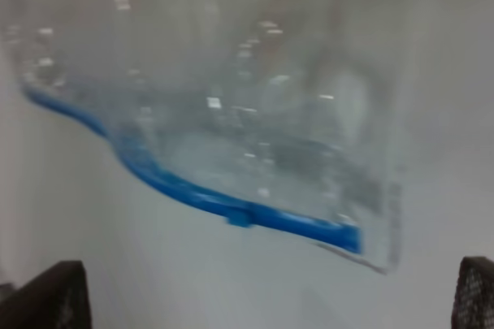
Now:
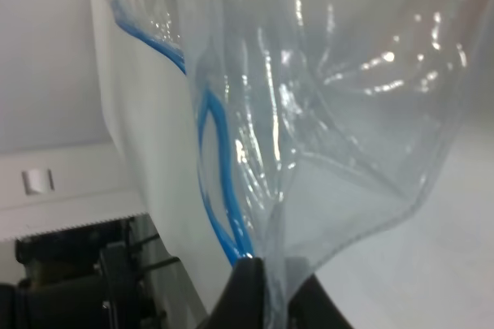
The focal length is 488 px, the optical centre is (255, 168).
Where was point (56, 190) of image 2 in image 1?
out of view
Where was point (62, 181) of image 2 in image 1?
out of view
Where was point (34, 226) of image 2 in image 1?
out of view
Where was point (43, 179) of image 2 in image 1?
out of view
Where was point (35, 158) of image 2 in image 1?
out of view
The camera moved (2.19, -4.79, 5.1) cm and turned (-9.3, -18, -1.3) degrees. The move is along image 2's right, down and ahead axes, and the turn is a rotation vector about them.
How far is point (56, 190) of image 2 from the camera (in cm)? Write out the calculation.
In image 1: out of view, so can't triangulate
Depth by eye ≈ 143.6 cm
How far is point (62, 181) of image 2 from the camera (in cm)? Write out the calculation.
In image 1: out of view, so can't triangulate
Depth by eye ≈ 142.8 cm
